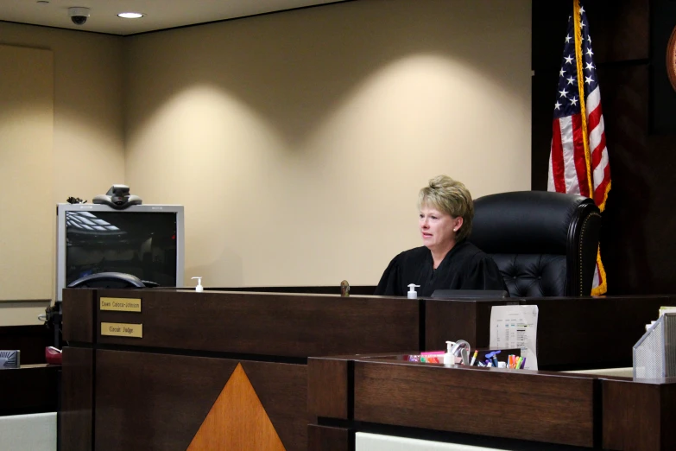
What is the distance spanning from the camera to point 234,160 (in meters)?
11.7

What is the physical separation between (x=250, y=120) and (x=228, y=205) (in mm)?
636

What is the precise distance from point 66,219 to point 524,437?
7.73m

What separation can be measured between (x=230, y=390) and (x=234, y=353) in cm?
13

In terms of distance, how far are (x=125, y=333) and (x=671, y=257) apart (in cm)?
329

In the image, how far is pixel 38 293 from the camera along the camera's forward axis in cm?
1186

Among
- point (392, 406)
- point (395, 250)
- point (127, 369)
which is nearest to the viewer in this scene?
point (392, 406)

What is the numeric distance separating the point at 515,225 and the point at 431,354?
111 inches

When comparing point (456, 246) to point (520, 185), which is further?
point (520, 185)

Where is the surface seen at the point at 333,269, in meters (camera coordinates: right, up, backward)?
(-0.03, -0.29, -10.80)

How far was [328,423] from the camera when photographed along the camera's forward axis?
147 inches

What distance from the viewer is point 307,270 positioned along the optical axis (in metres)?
11.0

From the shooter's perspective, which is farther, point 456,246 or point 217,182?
point 217,182

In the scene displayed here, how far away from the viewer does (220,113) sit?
11878 millimetres

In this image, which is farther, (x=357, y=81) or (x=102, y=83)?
(x=102, y=83)

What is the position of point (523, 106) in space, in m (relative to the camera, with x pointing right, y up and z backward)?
(1.03, 0.66, -9.28)

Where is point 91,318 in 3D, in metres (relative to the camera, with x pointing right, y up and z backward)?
(-0.92, -0.35, -6.29)

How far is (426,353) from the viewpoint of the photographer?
12.9ft

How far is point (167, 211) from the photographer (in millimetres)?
10974

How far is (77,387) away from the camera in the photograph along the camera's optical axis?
626 cm

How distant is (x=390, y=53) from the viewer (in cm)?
1026

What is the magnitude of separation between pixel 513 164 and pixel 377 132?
1.31 m

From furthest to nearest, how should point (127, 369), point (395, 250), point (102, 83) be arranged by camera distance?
point (102, 83) > point (395, 250) > point (127, 369)
